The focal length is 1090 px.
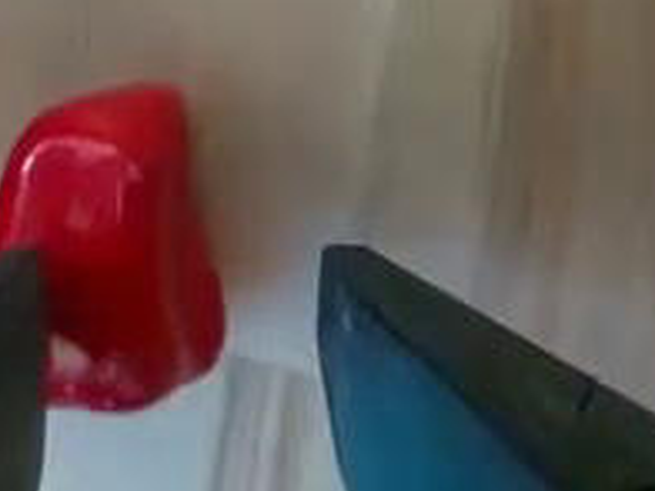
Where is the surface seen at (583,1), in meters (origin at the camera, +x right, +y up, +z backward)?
(0.023, 0.023, -0.105)

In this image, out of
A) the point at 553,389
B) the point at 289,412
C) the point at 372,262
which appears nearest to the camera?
the point at 553,389

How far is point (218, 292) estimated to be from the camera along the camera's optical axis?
4.79 inches

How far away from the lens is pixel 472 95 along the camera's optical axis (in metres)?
0.110

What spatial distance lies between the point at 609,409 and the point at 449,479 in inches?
0.49

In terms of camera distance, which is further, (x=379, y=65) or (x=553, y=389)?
(x=379, y=65)

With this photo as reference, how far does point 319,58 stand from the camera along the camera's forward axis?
112 millimetres

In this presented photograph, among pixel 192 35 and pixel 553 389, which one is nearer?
pixel 553 389

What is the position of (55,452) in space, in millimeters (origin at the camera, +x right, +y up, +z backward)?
(-35, -27, -139)

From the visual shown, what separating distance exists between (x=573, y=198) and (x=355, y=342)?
2.9 cm

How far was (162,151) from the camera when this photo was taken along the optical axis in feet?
0.357

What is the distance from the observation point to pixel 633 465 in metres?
0.070

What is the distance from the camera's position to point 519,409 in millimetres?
77

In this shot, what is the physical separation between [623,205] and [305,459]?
46mm

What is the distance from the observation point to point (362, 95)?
112 millimetres

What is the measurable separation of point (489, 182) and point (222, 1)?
3.2cm

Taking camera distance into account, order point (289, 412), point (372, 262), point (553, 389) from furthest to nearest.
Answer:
point (289, 412) > point (372, 262) > point (553, 389)

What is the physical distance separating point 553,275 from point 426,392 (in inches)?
1.38

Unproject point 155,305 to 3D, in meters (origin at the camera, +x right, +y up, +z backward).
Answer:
(-0.018, -0.006, -0.110)

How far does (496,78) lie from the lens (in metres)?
0.109

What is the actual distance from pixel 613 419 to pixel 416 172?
0.043 meters

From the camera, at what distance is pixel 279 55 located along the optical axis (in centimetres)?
11.3
